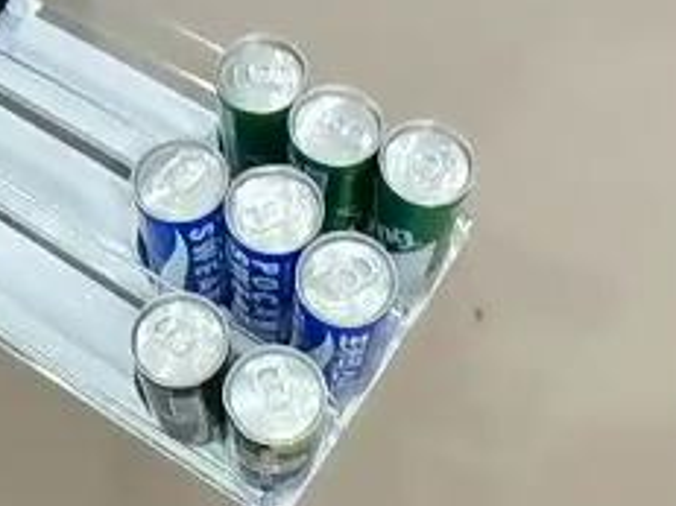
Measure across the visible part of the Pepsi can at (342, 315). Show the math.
True size ≈ 4.5 cm
Opposite edges: (296, 312), (387, 318)
Apparent size = √((387 − 296)² + (318 − 312)²) = 91 px
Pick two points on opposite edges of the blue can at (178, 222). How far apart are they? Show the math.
True size ≈ 4.5 cm
Opposite edges: (139, 223), (224, 221)
Apparent size = √((224 − 139)² + (223 − 221)²) = 85 px
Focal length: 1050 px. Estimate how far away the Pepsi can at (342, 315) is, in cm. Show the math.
Depth = focal length × true size ÷ apparent size = 1050 × 4.5 ÷ 91 = 51.9 cm
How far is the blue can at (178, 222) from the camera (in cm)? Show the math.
Depth = focal length × true size ÷ apparent size = 1050 × 4.5 ÷ 85 = 55.6 cm
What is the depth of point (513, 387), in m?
0.649
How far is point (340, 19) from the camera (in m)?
0.747
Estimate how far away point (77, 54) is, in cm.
73.8
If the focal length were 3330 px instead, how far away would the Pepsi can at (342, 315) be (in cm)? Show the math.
Depth = focal length × true size ÷ apparent size = 3330 × 4.5 ÷ 91 = 164.7 cm
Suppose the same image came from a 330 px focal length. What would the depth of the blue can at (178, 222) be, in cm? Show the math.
Depth = focal length × true size ÷ apparent size = 330 × 4.5 ÷ 85 = 17.5 cm
